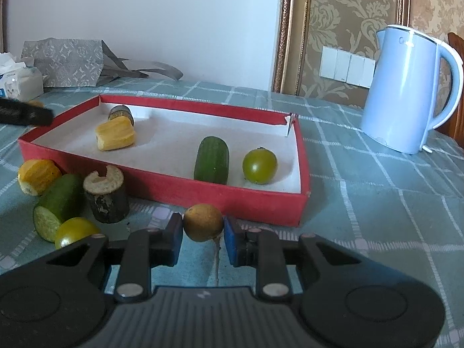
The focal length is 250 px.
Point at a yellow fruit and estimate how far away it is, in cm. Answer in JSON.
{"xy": [37, 174], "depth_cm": 20.7}
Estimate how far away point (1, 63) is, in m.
0.423
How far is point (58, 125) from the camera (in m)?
0.306
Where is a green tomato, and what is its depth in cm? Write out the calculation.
Position in the image: (259, 165)
Opposite edges: (260, 147), (260, 184)
Size in pixels = 184 - 147 = 37 px
Physical size ≈ 3.5 cm
Depth = focal length * physical size / size in pixels = 250 * 3.5 / 37 = 23.6 cm
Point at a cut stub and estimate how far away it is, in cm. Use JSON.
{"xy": [105, 193], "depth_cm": 17.6}
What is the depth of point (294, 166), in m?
0.266
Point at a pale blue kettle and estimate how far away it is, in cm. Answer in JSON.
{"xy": [398, 119], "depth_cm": 34.7}
